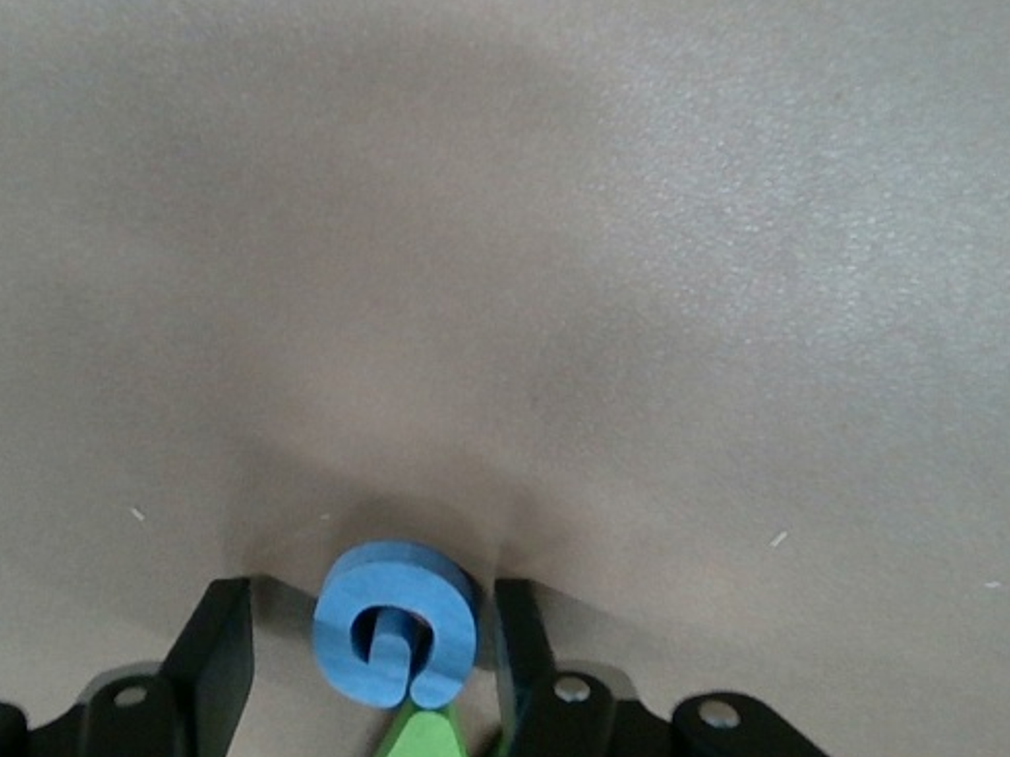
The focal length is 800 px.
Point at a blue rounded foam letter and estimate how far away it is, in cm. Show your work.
Position in the image: (396, 611)
Edges: (394, 542), (394, 706)
Span in the image = 706 - 542 = 164 px
True span ≈ 3.0 cm
Depth = focal length · true span / span in the image = 800 · 3.0 / 164 = 14.6 cm
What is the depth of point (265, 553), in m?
0.15
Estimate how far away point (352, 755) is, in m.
0.16
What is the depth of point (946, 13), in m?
0.12
